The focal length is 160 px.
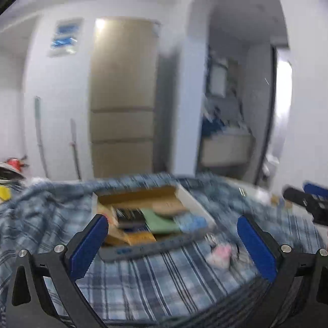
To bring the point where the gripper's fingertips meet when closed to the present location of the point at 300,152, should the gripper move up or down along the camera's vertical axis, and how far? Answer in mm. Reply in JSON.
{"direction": "up", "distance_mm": 89}

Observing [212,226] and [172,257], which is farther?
[212,226]

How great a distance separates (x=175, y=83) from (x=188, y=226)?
1.419 m

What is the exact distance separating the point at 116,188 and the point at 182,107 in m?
1.091

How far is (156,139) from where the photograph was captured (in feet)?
5.862

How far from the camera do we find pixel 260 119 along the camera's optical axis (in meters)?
1.739

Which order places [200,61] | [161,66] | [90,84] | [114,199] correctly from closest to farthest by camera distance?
1. [114,199]
2. [90,84]
3. [200,61]
4. [161,66]

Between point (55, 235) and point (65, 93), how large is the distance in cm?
159.4

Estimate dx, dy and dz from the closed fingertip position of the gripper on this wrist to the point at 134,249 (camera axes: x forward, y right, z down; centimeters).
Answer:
(10.7, -6.1, 10.8)

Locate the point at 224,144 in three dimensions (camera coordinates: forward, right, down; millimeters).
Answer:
(1631, 668, -220)

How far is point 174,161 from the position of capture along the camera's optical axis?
1.535 meters

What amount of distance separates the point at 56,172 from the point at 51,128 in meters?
0.520

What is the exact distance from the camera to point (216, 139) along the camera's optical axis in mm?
1556

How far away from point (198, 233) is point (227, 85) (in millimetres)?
2142

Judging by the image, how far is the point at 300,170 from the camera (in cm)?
40.0

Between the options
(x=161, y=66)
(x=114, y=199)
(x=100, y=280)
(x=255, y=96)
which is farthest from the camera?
(x=255, y=96)

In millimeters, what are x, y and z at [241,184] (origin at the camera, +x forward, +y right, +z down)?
(562, 311, 82)

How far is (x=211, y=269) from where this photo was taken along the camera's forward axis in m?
0.226

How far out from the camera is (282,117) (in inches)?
64.19

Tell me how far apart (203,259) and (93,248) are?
24.7 centimetres

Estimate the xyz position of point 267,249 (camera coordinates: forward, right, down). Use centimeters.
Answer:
(5.9, 5.4, 4.5)

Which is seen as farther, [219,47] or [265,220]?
[219,47]

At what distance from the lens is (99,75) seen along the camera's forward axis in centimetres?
95.5

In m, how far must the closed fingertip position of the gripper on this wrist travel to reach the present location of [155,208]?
0.243

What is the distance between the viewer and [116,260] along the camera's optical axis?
0.233m

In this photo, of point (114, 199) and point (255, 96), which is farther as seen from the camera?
point (255, 96)

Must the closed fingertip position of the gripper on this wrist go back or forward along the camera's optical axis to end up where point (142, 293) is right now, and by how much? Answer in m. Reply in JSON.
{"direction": "forward", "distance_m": 0.051}
